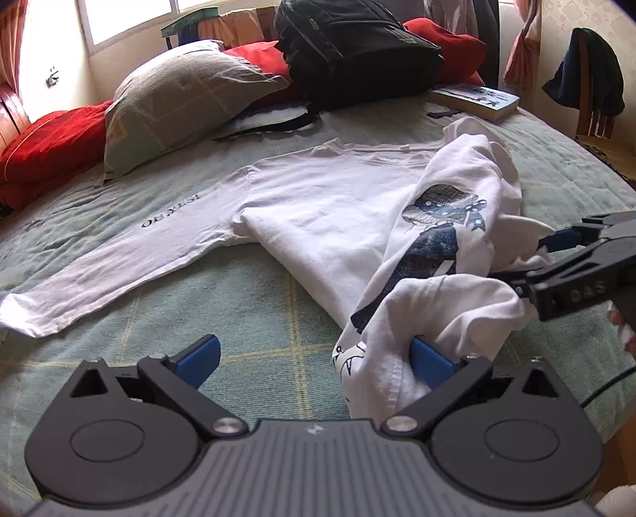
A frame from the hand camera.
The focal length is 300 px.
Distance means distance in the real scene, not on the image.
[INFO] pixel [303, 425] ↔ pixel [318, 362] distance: 140 millimetres
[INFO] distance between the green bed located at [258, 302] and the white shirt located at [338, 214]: 116 millimetres
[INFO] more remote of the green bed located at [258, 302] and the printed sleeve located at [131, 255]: the printed sleeve
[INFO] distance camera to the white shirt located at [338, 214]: 285 millimetres
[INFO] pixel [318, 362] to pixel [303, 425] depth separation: 136 millimetres
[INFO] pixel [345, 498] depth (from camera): 39 millimetres
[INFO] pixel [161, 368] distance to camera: 83 millimetres
